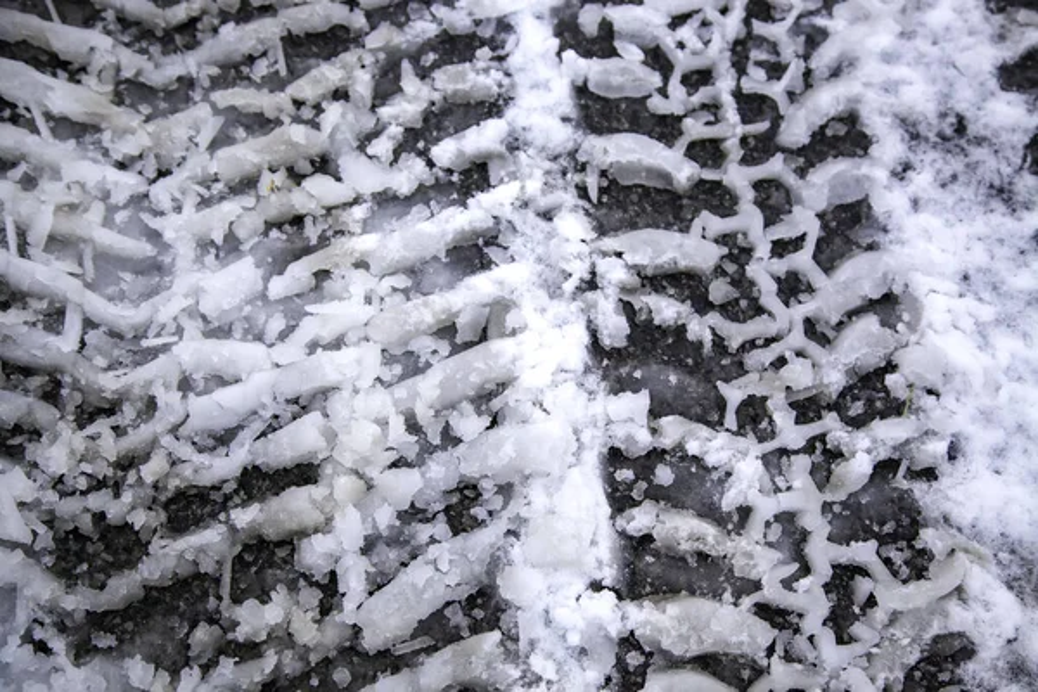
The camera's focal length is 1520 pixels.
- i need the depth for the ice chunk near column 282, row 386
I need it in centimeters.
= 88.2
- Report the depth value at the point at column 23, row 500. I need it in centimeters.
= 85.7
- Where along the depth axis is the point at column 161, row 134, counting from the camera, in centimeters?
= 95.4
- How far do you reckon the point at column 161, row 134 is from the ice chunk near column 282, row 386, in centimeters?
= 19.2
